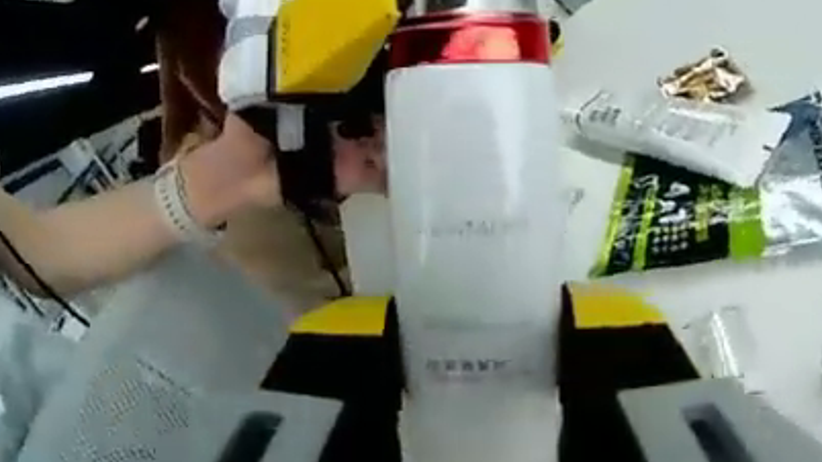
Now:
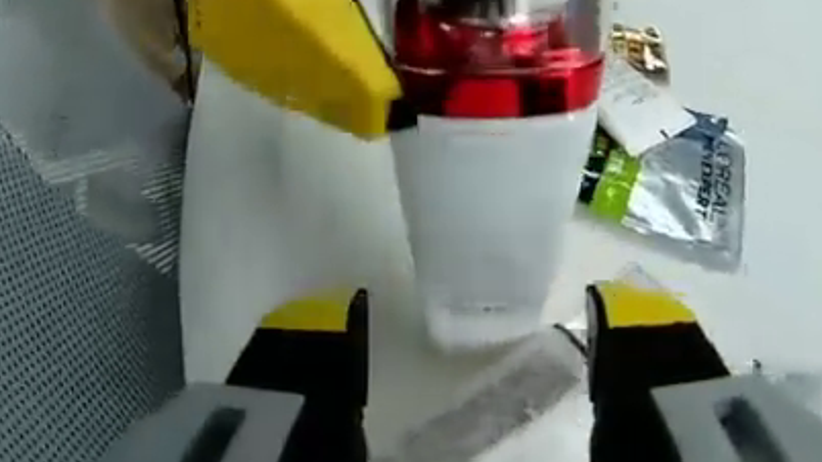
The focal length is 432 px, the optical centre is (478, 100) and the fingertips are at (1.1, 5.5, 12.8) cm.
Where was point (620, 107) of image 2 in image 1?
[717, 146]
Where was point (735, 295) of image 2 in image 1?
out of view
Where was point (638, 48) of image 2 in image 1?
[712, 76]
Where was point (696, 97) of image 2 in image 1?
[781, 89]
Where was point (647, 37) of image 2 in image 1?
[714, 61]
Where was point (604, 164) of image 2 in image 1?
[727, 208]
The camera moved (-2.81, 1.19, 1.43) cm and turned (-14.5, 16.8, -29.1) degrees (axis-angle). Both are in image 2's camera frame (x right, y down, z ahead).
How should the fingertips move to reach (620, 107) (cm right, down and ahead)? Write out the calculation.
Same point in image 1: (717, 146)
Lens distortion: too large to triangulate
Depth ≈ 23.7 cm
Right of the camera ≈ 8.1 cm
Down from the camera ≈ 0.4 cm
From the fingertips = (right, down, depth) - fingertips = (8.1, 0.4, 23.7) - (1.1, 5.5, 12.8) = (7.0, -5.1, 10.9) cm
Between the fingers? no
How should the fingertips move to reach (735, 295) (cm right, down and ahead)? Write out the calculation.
Same point in image 1: out of view, so can't triangulate
Depth ≈ 15.4 cm
Right of the camera ≈ 11.5 cm
Down from the camera ≈ 8.8 cm
From the fingertips = (right, down, depth) - fingertips = (11.5, 8.8, 15.4) - (1.1, 5.5, 12.8) = (10.4, 3.3, 2.6) cm
Between the fingers? no
